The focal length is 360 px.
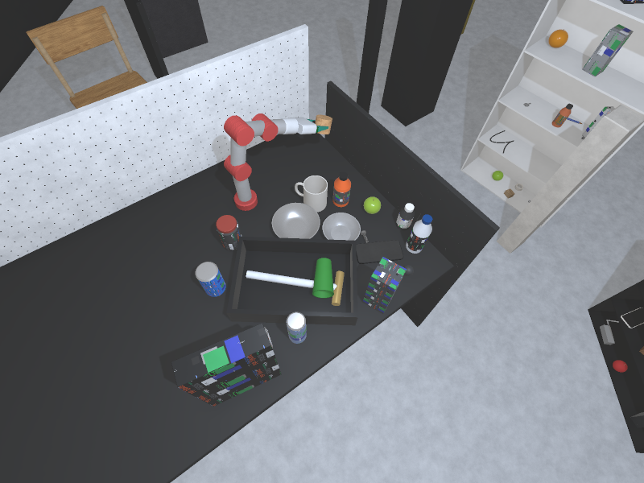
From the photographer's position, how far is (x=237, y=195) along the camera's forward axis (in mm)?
1292

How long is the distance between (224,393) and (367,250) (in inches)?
24.61

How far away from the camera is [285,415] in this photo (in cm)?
176.1

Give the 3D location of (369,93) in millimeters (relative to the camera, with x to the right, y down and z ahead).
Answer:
(347, -1069, 2621)

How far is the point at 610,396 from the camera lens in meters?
1.845

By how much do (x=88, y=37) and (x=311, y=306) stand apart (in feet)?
6.931

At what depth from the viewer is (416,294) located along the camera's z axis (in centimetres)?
117.2

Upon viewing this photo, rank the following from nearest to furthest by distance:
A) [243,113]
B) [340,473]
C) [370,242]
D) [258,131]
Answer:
[258,131], [370,242], [243,113], [340,473]

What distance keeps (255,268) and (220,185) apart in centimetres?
38.8

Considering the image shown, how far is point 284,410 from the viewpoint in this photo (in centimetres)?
177.4

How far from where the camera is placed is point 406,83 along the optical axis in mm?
2576

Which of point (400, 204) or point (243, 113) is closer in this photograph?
point (243, 113)

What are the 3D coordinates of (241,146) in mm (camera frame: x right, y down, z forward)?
(-242, -286, 1095)

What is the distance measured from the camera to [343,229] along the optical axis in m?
1.286

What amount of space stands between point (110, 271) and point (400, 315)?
4.766ft

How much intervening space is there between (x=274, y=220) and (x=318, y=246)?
0.620 ft

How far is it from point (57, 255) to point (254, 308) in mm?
697

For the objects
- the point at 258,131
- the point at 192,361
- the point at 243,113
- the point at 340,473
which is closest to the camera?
the point at 192,361

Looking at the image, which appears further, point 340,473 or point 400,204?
point 340,473

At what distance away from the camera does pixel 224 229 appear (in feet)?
3.698

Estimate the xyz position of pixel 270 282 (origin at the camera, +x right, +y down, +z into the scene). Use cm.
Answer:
(-16.9, 13.2, 117.6)

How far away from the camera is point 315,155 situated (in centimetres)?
147.1

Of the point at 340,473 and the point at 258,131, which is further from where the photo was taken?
the point at 340,473
